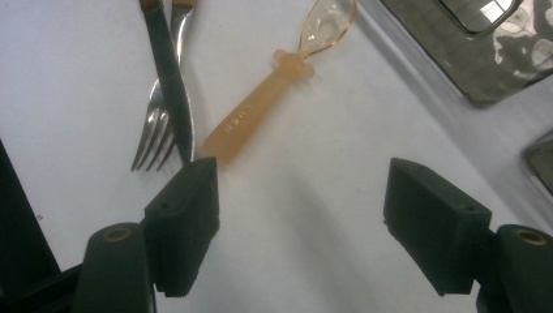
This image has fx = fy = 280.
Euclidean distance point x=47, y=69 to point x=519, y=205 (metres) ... 0.287
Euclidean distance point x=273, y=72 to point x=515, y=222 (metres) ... 0.160
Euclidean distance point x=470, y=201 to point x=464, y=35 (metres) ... 0.118
